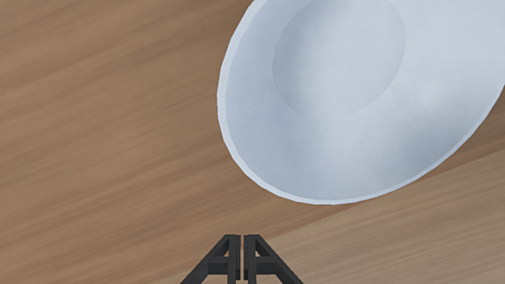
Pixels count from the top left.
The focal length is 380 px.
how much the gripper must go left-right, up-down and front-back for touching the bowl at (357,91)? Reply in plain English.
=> Your fingertips get to the bowl if you move the hand 5.8 cm right, 1.8 cm up and 8.5 cm forward.
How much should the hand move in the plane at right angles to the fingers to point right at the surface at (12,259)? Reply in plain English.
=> The alignment correction needed for the surface at (12,259) in the end effector's frame is 13.9 cm left and 8.1 cm down.
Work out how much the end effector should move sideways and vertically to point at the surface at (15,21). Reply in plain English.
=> To center the surface at (15,21) on the tool axis, the gripper moves 8.9 cm left and 5.9 cm up.
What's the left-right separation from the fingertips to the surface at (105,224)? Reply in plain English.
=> Compared with the fingertips, the surface at (105,224) sits off to the side by 8.2 cm left.
